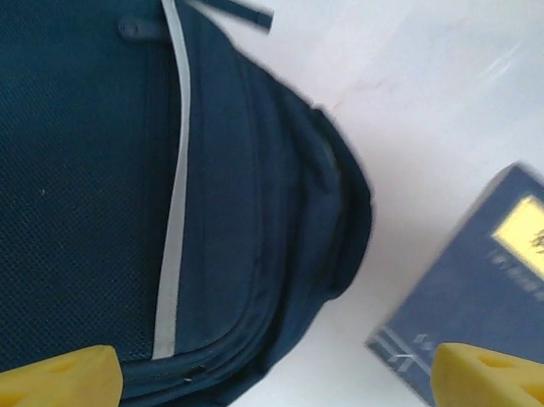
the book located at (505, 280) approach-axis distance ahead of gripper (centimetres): 8.8
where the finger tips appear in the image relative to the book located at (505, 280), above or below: below
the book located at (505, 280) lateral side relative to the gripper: right
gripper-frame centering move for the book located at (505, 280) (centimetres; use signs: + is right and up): [11.3, -3.6]
